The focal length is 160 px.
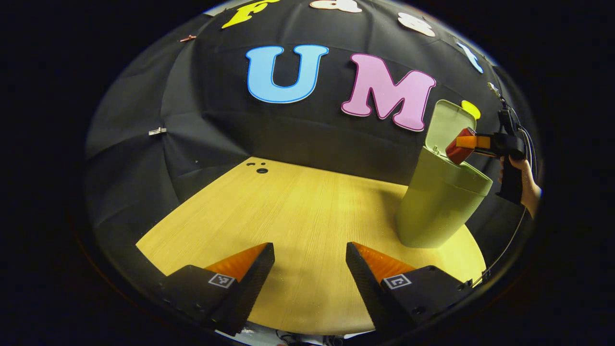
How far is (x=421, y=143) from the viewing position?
52.4cm

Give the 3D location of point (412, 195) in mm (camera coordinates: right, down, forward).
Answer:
(310, 63, 382)

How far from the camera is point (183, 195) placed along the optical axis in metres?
0.632

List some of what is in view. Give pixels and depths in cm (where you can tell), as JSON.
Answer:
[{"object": "raised lid", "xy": [444, 125]}, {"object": "green bin", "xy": [439, 204]}, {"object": "wooden counter", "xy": [298, 216], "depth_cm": 45.0}, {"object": "can", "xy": [459, 150]}]

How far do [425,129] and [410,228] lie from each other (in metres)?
0.461

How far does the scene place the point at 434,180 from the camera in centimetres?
26.6

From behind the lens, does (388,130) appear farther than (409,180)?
No

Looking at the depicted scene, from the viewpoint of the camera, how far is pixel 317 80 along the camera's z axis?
474 millimetres

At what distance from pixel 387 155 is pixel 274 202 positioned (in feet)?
1.706

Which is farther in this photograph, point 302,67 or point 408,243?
point 302,67

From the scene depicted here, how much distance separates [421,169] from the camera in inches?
13.73

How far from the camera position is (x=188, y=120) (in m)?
0.544

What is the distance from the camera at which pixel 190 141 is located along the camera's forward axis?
0.589m

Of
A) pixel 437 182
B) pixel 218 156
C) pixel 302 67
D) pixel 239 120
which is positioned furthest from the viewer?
pixel 218 156

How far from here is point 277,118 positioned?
0.599 m

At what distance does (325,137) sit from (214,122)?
0.560 m

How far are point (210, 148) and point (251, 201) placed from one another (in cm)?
45.7

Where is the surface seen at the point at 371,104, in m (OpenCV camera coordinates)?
(0.240, -0.316, 0.493)
